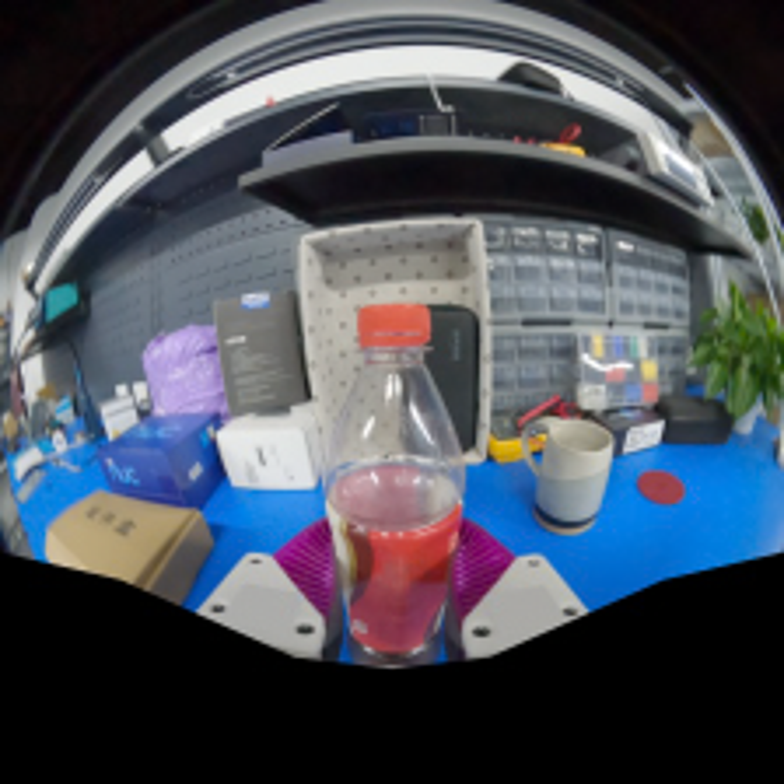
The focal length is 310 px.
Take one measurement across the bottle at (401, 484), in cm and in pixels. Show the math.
Actual size ≈ 4.5 cm
Edge pixels: (327, 484), (463, 484)
Apparent size = 463 - 327 = 136 px
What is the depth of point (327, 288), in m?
0.45
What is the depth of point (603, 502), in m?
0.30
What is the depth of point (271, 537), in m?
0.31
